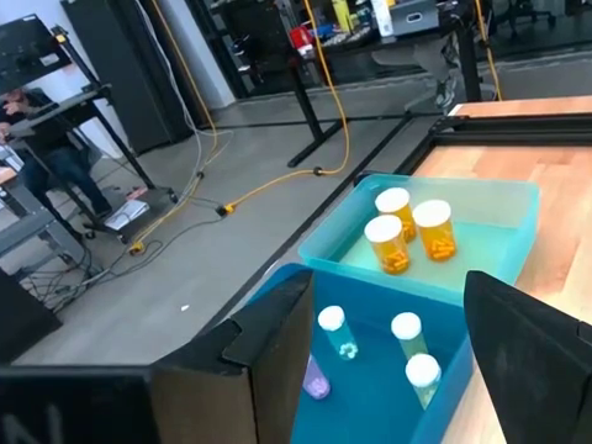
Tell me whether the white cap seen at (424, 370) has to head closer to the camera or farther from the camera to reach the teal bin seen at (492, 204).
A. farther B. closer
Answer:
A.
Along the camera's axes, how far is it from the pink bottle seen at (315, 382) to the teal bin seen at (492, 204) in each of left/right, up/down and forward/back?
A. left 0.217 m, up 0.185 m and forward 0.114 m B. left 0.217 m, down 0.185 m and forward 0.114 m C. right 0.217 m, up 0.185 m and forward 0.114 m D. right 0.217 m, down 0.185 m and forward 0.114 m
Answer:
C.
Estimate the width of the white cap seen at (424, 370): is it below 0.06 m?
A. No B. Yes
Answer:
B.
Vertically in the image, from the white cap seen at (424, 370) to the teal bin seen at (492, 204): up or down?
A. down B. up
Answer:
B.
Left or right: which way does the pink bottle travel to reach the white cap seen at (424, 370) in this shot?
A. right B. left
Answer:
A.
